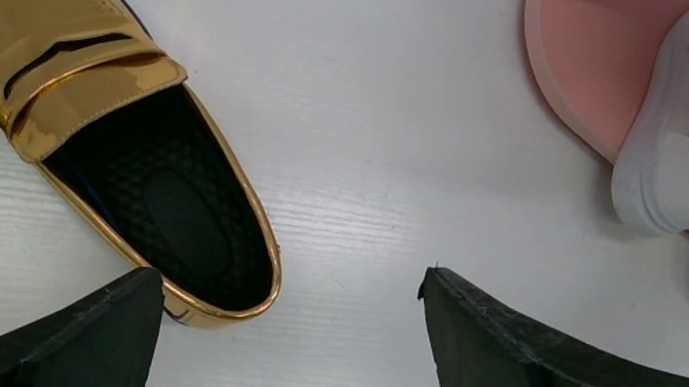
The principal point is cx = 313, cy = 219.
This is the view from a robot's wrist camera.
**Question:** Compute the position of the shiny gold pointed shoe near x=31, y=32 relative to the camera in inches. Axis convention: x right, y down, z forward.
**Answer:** (-5.0, -3.3, 9.6)

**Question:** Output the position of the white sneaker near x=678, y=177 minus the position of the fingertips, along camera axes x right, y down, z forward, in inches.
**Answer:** (10.4, -1.8, 9.0)

